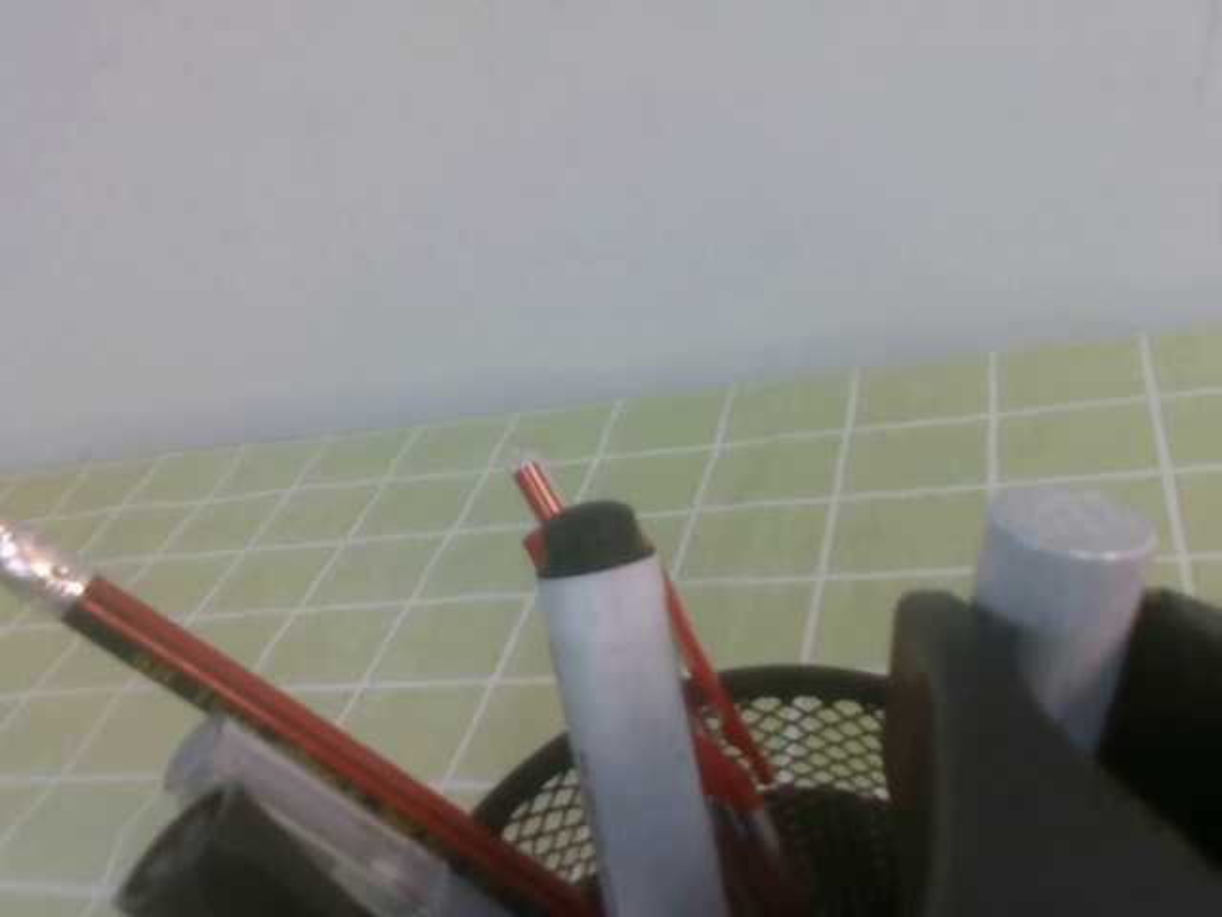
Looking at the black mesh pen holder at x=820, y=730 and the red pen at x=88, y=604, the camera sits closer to the red pen.
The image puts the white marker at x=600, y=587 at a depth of 0.149 m.
